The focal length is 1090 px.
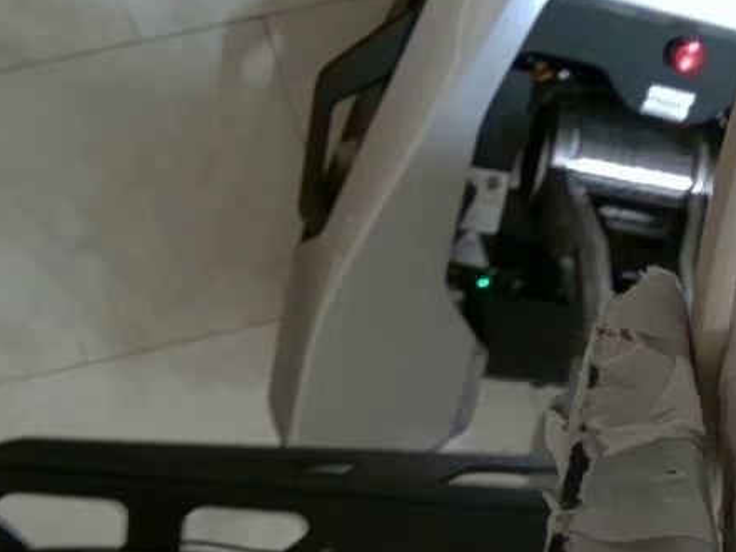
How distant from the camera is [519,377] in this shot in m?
1.188

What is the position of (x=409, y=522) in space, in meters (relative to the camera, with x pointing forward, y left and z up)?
(0.326, -0.013, -0.074)

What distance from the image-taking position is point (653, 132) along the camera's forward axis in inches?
37.63

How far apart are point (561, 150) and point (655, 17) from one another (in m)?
0.145

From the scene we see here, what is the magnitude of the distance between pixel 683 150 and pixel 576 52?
0.143 m

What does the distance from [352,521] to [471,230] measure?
2.290 feet

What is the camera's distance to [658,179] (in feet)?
3.214

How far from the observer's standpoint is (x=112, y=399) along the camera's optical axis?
1.339 m

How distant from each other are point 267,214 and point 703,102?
50.7cm

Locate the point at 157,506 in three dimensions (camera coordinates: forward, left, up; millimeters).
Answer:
(327, 58, -67)

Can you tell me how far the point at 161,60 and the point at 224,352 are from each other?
1.103 ft

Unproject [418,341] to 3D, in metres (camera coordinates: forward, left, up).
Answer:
(1.023, -0.050, -0.061)

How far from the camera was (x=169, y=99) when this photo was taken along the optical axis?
1.178m

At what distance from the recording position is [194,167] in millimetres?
1211

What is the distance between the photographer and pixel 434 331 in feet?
3.346

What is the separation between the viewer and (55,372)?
132.2 cm

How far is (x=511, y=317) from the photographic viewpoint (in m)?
1.120

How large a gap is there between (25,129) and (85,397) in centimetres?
31.9
